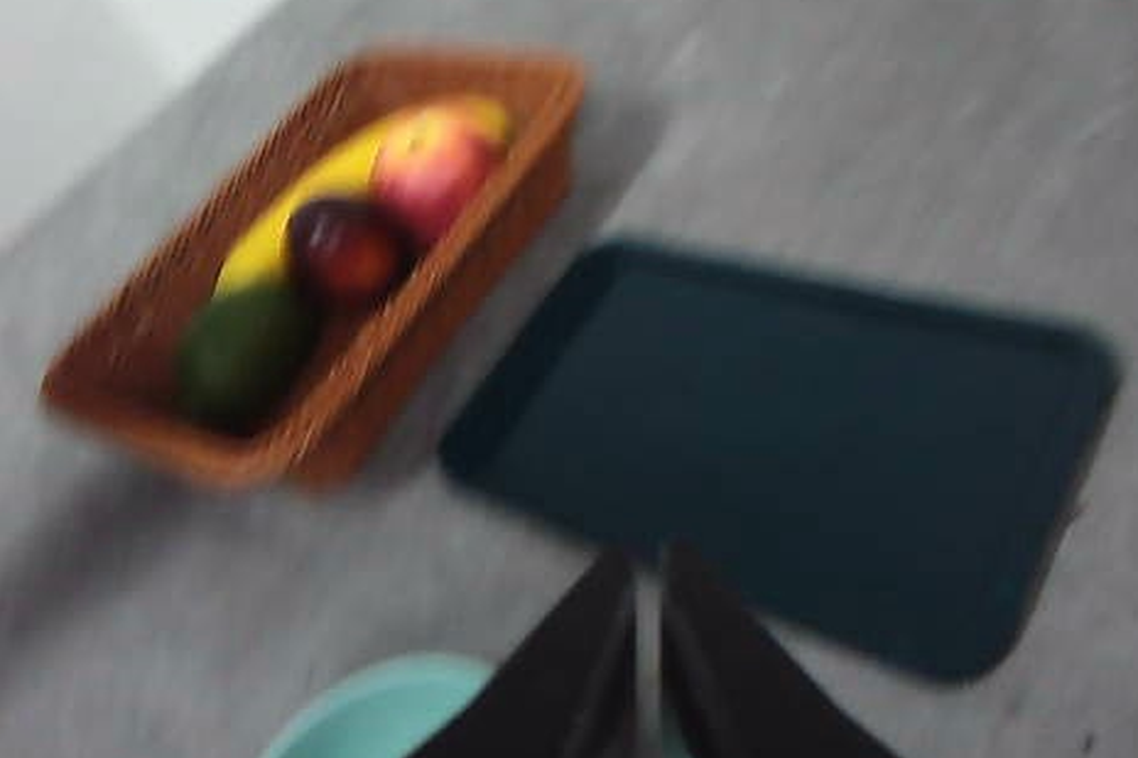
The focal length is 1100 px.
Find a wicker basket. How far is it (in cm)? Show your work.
Location: (114, 379)
Edge pixels: (158, 462), (546, 52)
Size in pixels = √((546 − 158)² + (462 − 52)²) = 564 px
Actual size ≈ 28.0 cm
Depth = focal length × actual size ÷ size in pixels = 1100 × 28.0 ÷ 564 = 54.6 cm
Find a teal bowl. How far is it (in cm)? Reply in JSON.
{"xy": [354, 734], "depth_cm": 38.8}
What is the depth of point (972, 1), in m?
0.628
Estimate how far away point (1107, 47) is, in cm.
56.6
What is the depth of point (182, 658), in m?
0.488
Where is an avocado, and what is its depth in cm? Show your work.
Location: (248, 339)
Edge pixels: (195, 421), (286, 285)
Size in pixels = √((286 − 195)² + (421 − 285)²) = 164 px
Actual size ≈ 7.9 cm
Depth = focal length × actual size ÷ size in pixels = 1100 × 7.9 ÷ 164 = 53.0 cm
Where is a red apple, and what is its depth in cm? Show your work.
Location: (435, 163)
Edge pixels: (390, 211), (469, 125)
Size in pixels = √((469 − 390)² + (211 − 125)²) = 117 px
Actual size ≈ 5.9 cm
Depth = focal length × actual size ÷ size in pixels = 1100 × 5.9 ÷ 117 = 55.5 cm
